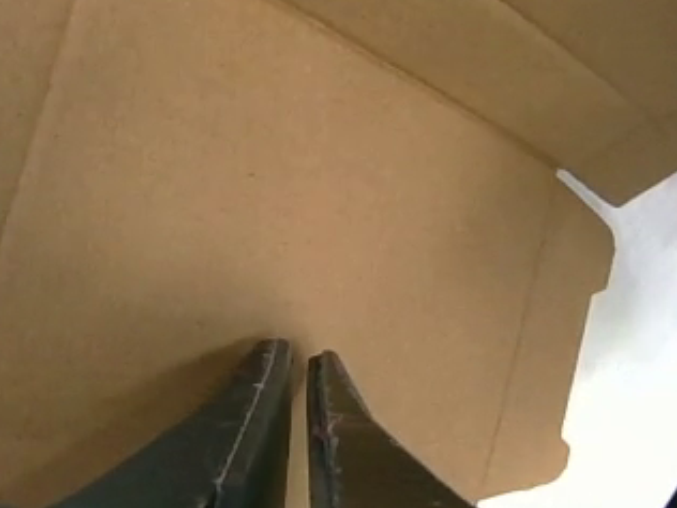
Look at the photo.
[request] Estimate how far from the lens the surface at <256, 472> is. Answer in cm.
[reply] 10.6
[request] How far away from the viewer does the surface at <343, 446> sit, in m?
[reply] 0.096
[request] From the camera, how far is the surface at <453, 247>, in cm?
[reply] 18.0
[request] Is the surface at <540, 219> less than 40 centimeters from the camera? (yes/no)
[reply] yes
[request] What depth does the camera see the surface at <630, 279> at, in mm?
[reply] 229
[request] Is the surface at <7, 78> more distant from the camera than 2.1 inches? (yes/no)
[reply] yes
